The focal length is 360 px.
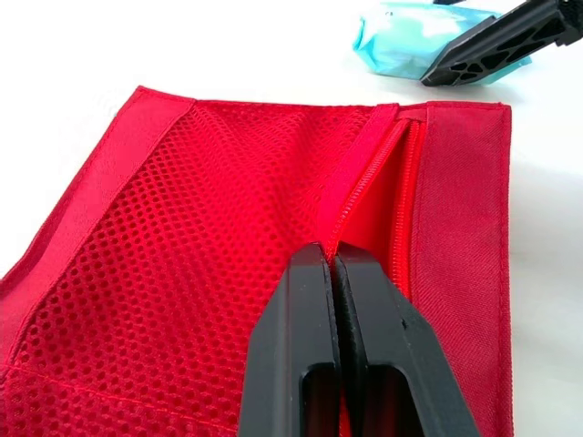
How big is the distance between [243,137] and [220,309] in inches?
3.07

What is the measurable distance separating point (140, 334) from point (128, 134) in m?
0.105

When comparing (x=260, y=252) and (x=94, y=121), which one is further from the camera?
(x=94, y=121)

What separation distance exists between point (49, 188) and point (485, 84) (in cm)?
26.6

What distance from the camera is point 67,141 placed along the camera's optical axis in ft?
0.689

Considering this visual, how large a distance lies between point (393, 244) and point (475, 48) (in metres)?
0.141

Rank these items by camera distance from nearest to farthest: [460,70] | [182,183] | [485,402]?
[485,402] < [182,183] < [460,70]

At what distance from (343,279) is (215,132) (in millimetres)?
113

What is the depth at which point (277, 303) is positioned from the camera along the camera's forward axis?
0.069 metres

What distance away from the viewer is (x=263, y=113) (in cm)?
16.9

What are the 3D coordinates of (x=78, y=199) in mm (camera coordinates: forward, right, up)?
(158, -96, 9)

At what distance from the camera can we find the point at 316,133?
0.151 m

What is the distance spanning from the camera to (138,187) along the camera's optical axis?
0.483 ft

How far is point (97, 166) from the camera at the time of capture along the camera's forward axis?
16.8 centimetres

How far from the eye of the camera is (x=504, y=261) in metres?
0.114

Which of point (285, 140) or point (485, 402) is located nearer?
point (485, 402)

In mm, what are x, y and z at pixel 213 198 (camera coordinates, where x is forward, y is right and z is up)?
(142, -31, 9)

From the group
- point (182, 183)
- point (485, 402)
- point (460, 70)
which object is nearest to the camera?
point (485, 402)

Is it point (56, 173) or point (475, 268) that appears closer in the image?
point (475, 268)

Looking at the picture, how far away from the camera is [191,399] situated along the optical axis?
0.336ft

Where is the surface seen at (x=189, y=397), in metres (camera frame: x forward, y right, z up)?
(0.103, -0.030, -0.051)

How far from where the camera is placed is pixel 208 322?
114mm

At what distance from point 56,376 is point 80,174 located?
9.6 centimetres
